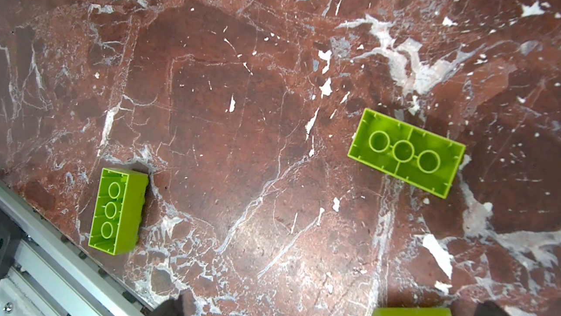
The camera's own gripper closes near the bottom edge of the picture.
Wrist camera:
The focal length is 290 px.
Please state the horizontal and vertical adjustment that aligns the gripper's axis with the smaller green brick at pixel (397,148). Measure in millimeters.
49 mm right, 2 mm up

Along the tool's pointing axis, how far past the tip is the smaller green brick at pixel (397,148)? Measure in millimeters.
105 mm

